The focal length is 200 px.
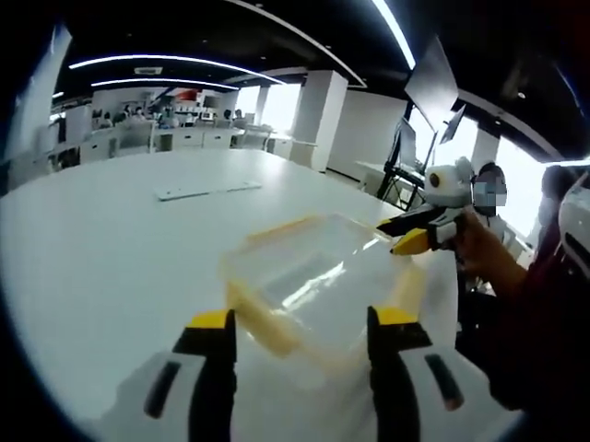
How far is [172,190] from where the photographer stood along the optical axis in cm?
40.3

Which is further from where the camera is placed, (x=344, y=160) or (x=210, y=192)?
(x=344, y=160)

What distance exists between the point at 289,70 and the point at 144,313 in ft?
18.890

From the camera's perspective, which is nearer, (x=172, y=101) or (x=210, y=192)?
(x=210, y=192)

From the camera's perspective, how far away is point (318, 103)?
3.842 meters

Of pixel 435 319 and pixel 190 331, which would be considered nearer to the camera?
pixel 190 331

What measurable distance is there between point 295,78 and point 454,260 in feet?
19.535

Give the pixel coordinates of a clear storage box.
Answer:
(309, 281)

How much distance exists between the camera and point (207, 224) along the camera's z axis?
0.322 metres

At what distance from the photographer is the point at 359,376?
139 millimetres

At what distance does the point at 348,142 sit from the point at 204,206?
4.941 m

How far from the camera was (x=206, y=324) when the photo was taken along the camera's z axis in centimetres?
8.0

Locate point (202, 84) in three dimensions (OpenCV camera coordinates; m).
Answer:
(-3.529, -4.985, 5.144)

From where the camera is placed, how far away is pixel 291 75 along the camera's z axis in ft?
14.942

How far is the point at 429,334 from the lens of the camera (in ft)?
0.626

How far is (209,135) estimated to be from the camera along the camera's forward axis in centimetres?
210.7

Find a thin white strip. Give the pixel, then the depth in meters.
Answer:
(210, 191), 0.449 meters

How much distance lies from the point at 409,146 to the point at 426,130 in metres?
3.902

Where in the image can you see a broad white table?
[111, 249]

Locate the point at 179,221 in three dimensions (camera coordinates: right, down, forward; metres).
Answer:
(-0.217, 0.002, 0.305)
